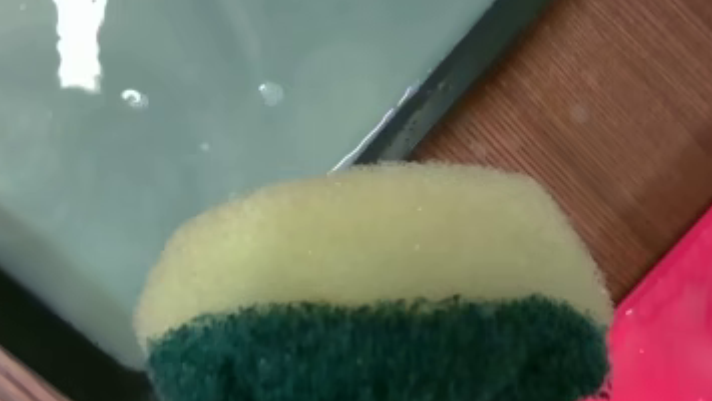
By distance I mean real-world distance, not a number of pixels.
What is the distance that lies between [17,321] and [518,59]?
217mm

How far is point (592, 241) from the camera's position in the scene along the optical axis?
0.940ft

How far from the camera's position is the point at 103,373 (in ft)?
0.767

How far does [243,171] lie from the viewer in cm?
25.2

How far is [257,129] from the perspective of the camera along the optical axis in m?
0.253

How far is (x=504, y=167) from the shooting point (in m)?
0.276

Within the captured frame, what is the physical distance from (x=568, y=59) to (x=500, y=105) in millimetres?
37

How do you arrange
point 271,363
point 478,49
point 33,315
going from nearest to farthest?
point 271,363, point 33,315, point 478,49

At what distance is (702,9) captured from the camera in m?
0.292

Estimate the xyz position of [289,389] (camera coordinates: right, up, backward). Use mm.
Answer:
(-6, -18, -59)

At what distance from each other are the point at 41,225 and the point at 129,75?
0.211ft

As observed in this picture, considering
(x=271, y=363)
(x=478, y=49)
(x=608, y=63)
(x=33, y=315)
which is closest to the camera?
(x=271, y=363)

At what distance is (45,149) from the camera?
238 millimetres

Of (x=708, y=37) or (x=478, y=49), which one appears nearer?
(x=478, y=49)

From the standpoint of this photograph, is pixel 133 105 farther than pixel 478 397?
Yes

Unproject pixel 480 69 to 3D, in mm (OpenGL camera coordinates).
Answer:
(46, 48, -241)

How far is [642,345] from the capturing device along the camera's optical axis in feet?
0.955

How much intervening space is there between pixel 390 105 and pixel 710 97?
0.151m

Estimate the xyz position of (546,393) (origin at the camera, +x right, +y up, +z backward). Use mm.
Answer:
(19, -20, -66)

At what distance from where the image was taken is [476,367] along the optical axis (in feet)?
0.199

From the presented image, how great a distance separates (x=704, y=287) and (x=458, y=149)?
0.135m

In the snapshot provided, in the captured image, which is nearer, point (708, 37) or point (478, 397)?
point (478, 397)

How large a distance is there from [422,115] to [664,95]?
4.62 inches
